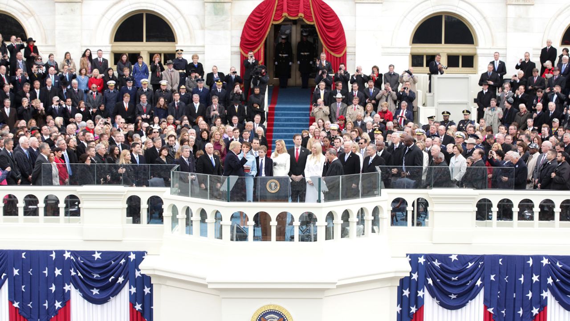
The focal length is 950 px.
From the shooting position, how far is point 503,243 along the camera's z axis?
55.6ft

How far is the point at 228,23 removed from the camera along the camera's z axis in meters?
28.0

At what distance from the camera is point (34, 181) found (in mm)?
17203

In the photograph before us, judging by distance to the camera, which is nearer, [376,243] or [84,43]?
[376,243]

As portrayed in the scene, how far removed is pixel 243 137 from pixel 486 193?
6303mm

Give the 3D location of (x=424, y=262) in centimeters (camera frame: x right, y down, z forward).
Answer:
(251, 183, 1703)

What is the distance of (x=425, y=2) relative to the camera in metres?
28.0

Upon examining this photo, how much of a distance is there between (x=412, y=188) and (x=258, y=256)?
3305 millimetres

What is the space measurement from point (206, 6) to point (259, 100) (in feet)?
14.6

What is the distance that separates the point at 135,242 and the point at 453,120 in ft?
40.1

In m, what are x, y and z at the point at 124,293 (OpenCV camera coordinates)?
(-2.94, 2.42, 17.31)

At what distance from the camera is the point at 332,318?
15.6 metres

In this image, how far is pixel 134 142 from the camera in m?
18.2

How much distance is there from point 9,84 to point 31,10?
4.73 meters

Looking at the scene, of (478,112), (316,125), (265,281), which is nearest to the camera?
(265,281)

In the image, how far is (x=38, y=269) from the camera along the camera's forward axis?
17.2 m

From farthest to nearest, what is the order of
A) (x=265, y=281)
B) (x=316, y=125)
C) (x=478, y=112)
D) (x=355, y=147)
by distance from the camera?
(x=478, y=112) → (x=316, y=125) → (x=355, y=147) → (x=265, y=281)

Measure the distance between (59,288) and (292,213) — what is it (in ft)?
16.1

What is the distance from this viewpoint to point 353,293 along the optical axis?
15820 mm

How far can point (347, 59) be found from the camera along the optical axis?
28.2 m

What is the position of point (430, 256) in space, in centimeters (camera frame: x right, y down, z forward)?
(261, 171, 1700)

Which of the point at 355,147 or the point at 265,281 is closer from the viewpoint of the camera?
the point at 265,281

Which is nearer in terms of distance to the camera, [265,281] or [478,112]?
[265,281]
